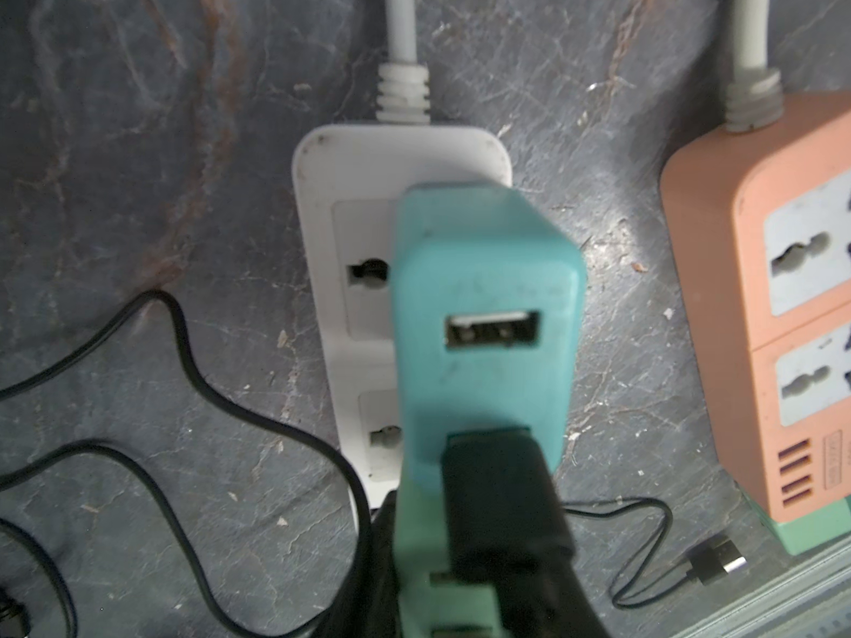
Along the tool axis, the white power strip at pixel (357, 163) sits beyond the tool tip by 38 millimeters.
From the hand camera's perspective, the white power strip at pixel (357, 163) is offset from the gripper centerline by 78 millimeters up.
In this image, the white power strip at pixel (357, 163) sits on the gripper's left.
